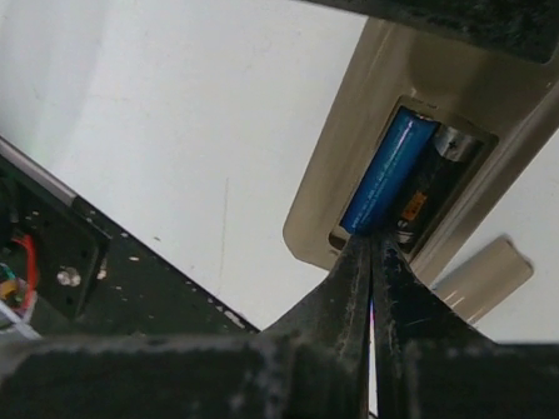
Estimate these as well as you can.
[request] distance from camera to the dark battery? Use a full sentence.
[reply] From the viewpoint of this photo, the dark battery is 12 cm away.
[request] Find a bright blue battery and give the pixel.
[reply] 387,171
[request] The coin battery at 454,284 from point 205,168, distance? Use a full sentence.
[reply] There isn't a coin battery in this view.
